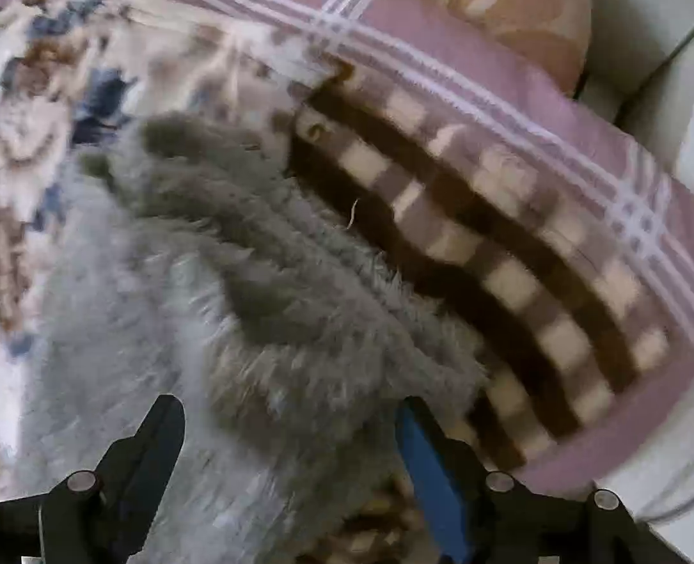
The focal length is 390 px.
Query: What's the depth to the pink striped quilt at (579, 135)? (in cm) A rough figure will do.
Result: Around 13 cm.
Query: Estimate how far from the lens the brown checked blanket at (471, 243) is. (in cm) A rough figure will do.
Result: Around 13 cm.
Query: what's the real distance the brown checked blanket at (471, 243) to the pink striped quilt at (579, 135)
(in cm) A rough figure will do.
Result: Around 7 cm.
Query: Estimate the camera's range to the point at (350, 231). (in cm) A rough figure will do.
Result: Around 15 cm.
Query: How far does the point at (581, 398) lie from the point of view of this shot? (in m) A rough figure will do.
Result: Around 0.13 m.
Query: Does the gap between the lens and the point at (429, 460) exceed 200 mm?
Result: No.
